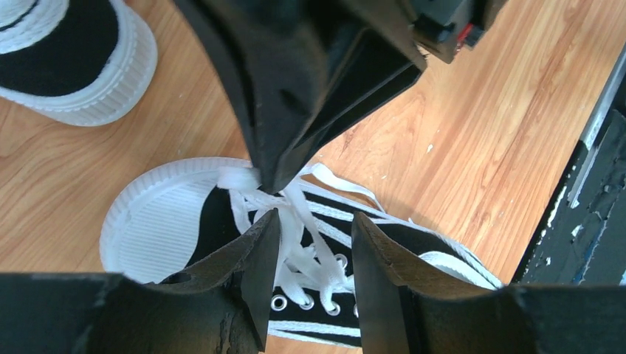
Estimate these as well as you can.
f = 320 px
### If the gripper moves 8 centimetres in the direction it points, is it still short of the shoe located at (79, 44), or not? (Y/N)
N

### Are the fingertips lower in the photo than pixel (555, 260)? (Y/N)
N.

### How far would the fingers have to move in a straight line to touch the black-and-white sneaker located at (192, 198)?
The black-and-white sneaker located at (192, 198) is 7.0 centimetres away.

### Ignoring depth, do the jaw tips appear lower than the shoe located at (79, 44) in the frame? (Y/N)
Y.

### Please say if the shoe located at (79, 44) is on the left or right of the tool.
The shoe located at (79, 44)? left.

